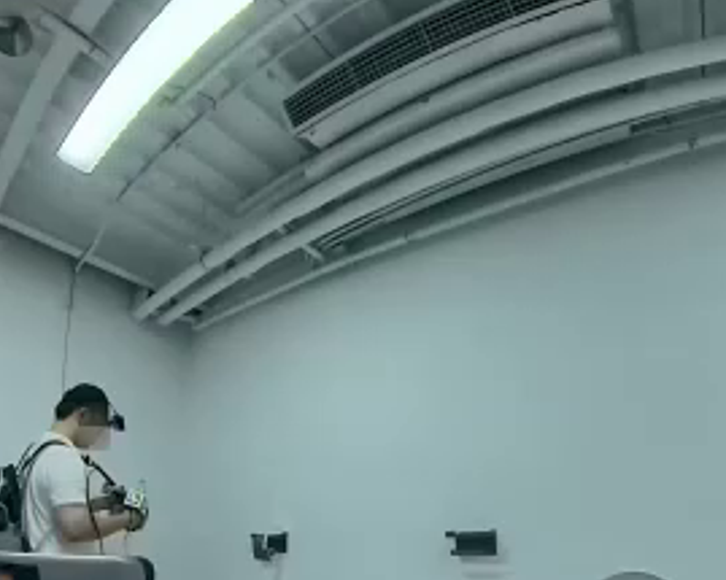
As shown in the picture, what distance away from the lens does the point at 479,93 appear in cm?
148.6

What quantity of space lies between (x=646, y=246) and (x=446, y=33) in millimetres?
1060

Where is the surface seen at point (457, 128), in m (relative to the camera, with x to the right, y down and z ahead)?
(0.332, -0.621, 1.527)

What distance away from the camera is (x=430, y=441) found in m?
1.572

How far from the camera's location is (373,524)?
1574 mm

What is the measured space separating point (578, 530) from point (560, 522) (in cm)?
7.3

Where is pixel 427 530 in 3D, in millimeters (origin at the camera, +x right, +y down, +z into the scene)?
(226, 939, 1406)

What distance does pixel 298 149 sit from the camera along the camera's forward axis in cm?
222.1

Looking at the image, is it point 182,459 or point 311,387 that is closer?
point 311,387

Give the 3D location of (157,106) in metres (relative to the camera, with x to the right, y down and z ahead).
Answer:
(-0.868, -0.787, 1.712)

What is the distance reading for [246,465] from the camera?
7.476 ft

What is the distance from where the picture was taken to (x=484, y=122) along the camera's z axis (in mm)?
1476

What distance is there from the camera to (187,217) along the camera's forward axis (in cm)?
268.1

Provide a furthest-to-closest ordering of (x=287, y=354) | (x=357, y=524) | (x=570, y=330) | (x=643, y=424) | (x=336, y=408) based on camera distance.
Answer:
1. (x=287, y=354)
2. (x=336, y=408)
3. (x=357, y=524)
4. (x=570, y=330)
5. (x=643, y=424)

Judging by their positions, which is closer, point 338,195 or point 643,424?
point 643,424

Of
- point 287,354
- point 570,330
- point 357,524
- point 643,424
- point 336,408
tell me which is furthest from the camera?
point 287,354

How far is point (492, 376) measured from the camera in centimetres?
152.3

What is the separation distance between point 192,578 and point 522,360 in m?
2.508

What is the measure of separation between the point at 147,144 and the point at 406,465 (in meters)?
2.094

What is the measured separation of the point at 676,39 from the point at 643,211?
2.544 ft

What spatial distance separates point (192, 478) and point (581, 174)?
9.603 ft

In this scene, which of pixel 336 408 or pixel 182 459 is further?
pixel 182 459

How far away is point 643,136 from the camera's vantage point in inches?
59.24
